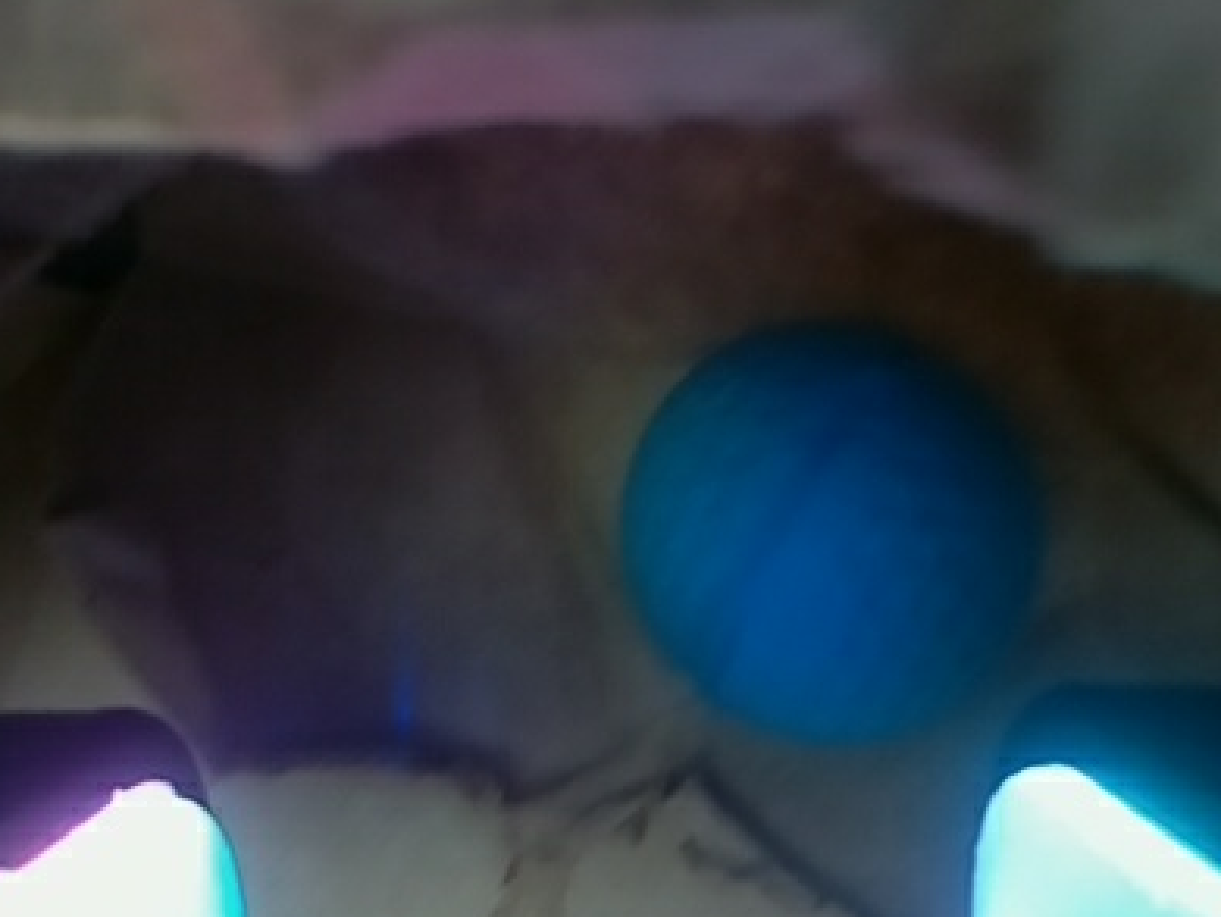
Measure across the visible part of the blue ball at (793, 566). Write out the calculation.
True size ≈ 3.7 cm
Endpoints: (687, 673), (973, 388)
Size in pixels = √((973 - 687)² + (673 - 388)²) = 404 px
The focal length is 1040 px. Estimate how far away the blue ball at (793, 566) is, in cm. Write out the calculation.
Distance = focal length · true size / size in pixels = 1040 · 3.7 / 404 = 9.5 cm
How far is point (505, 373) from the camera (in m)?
0.117
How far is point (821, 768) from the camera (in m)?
0.112
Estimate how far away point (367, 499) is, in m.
0.115
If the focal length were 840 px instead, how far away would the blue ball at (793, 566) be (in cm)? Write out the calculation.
Distance = focal length · true size / size in pixels = 840 · 3.7 / 404 = 7.7 cm
